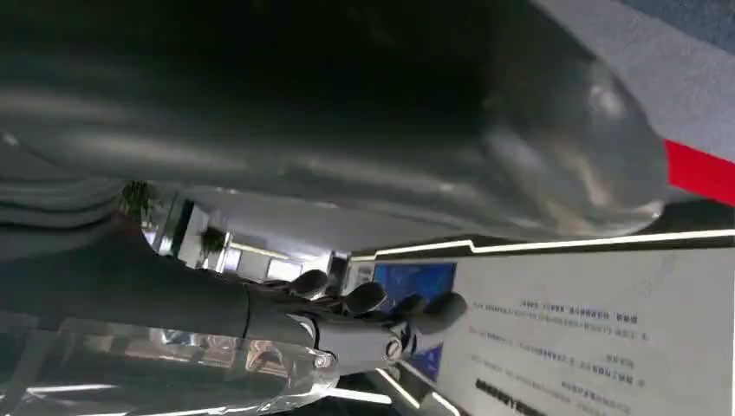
**Range to the spot at pixel x=714, y=182?**
Approximately 41.7 cm

